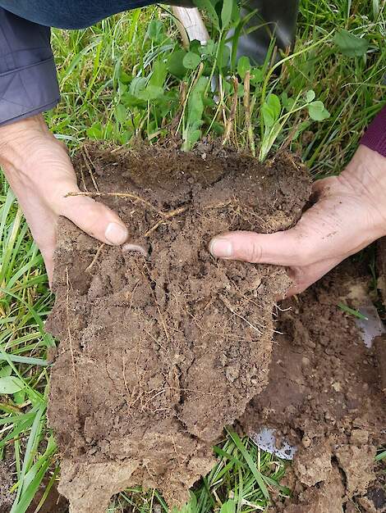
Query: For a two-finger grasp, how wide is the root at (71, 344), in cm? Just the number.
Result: 0.1
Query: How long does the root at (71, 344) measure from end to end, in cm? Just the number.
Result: 10.5
